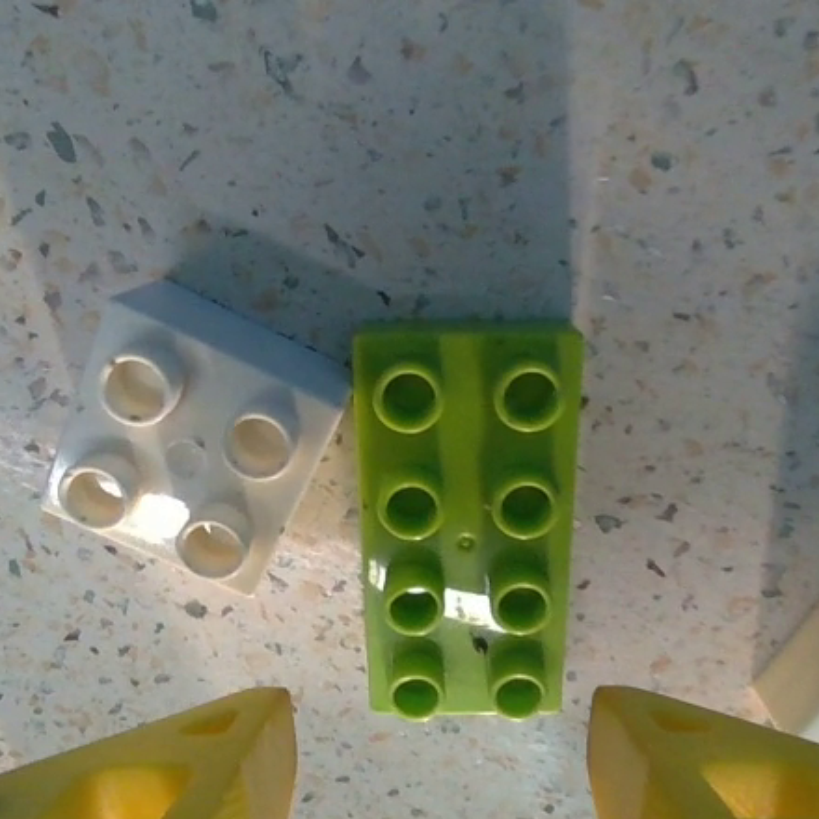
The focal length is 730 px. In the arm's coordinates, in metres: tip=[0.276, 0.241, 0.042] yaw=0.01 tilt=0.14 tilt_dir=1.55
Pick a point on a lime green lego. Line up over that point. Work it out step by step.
Lime green lego: at (468, 518)
Going straight down, the gripper lands at: (440, 635)
Gap right in the image ≈ 0.004 m
Gap up in the image ≈ 0.020 m
Image right, in the arm's axes = (cos(yaw), sin(yaw)) = (cos(0.01), sin(0.01)) = (1.000, 0.010)
Image up, in the arm's axes = (-sin(yaw), cos(yaw)) = (-0.010, 1.000)
Move = gap right × image right + gap up × image up = 0.004 × (1.000, 0.010) + 0.020 × (-0.010, 1.000) = (0.004, 0.020) m
Goal = tip + move = (0.276, 0.241) + (0.004, 0.020) = (0.280, 0.261) m
Distance to move = √(0.004² + 0.020²) = 0.02040 m
Lined up before the move (within 0.02 m)? 0.02040 ≥ 0.02, so no
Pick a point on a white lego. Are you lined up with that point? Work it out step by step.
White lego: at (198, 460)
Going straight down, the gripper lands at: (440, 635)
Gap right in the image ≈ -0.031 m
Gap up in the image ≈ 0.032 m
Image right, in the arm's axes = (cos(yaw), sin(yaw)) = (cos(0.01), sin(0.01)) = (1.000, 0.010)
Image up, in the arm's axes = (-sin(yaw), cos(yaw)) = (-0.010, 1.000)
Move = gap right × image right + gap up × image up = -0.031 × (1.000, 0.010) + 0.032 × (-0.010, 1.000) = (-0.031, 0.032) m
Goal = tip + move = (0.276, 0.241) + (-0.031, 0.032) = (0.245, 0.273) m
Distance to move = √((-0.031)² + 0.032²) = 0.045 m
Lined up (within 0.02 m)? 0.045 ≥ 0.02, so no
